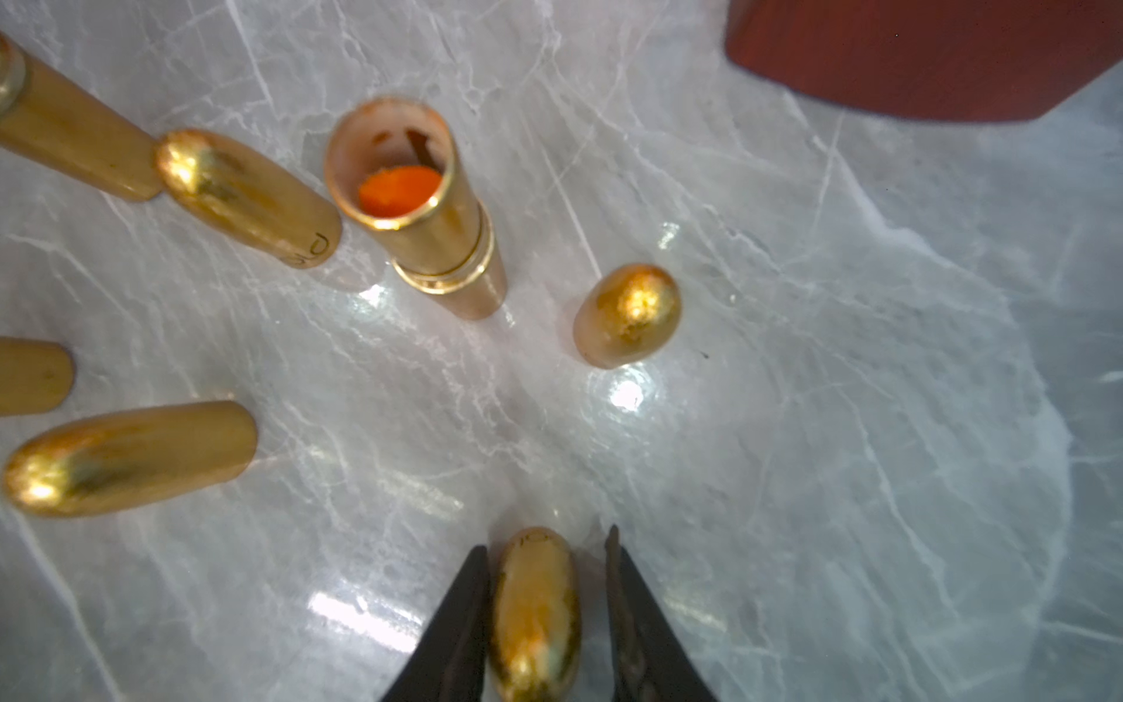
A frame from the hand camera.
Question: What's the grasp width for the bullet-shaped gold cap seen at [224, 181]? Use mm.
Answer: 17 mm.

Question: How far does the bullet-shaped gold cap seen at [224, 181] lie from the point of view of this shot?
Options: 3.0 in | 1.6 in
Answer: 3.0 in

